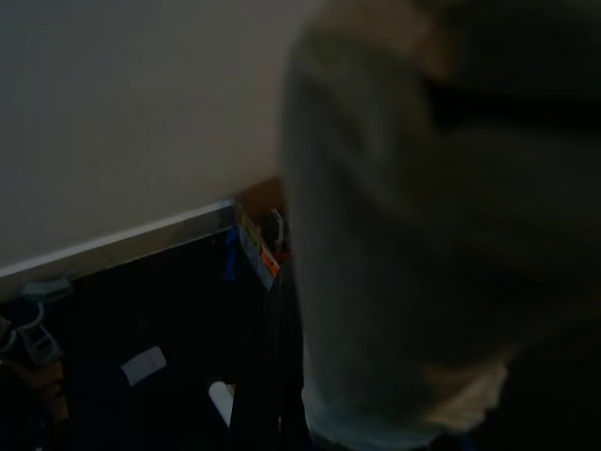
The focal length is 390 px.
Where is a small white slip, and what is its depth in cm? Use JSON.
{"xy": [144, 365], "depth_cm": 67.7}
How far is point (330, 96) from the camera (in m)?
0.063
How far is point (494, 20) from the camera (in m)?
0.060
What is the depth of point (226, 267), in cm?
80.5
